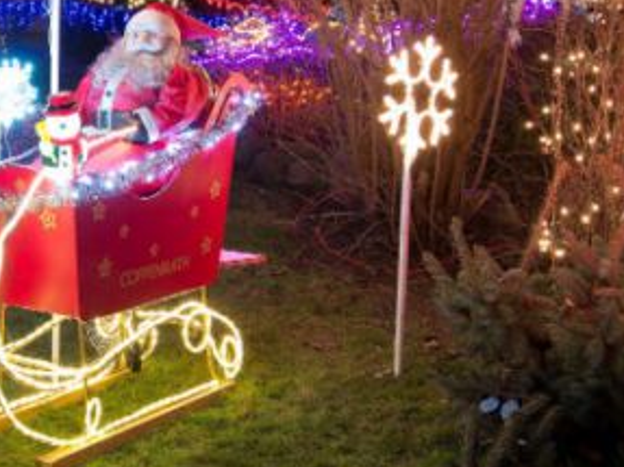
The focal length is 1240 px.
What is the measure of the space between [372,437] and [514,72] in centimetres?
512

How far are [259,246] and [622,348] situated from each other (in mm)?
4405

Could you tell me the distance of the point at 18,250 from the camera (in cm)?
528

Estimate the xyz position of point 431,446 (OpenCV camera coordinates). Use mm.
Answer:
(481, 904, 5620)

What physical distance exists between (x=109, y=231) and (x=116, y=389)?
4.29 ft

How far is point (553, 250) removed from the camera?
6267mm

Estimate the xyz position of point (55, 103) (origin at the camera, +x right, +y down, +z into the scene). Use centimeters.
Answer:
(-105, -54, 506)

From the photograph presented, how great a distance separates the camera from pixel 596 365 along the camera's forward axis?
16.7 feet

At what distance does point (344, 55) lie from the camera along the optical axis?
8790 millimetres

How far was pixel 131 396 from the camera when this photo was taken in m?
6.14

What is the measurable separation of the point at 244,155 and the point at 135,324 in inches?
215

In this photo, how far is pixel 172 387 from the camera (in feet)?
20.7

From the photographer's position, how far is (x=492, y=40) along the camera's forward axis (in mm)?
8696

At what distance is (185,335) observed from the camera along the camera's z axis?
20.3ft

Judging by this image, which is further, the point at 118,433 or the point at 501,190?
the point at 501,190

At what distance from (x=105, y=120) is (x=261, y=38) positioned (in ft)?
20.3

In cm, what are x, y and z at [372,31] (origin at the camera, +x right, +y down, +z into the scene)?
(38, -134, 843)

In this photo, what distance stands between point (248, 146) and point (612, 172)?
4.75 meters

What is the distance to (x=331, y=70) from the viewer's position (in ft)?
29.9

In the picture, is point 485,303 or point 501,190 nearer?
point 485,303
